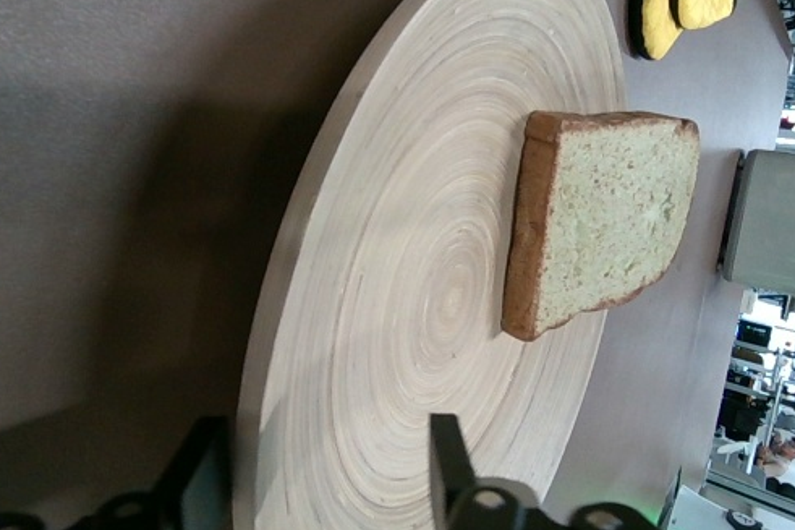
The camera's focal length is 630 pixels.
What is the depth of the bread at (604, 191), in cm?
34.4
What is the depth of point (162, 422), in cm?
18.0
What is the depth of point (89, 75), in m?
0.14
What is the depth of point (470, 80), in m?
0.24
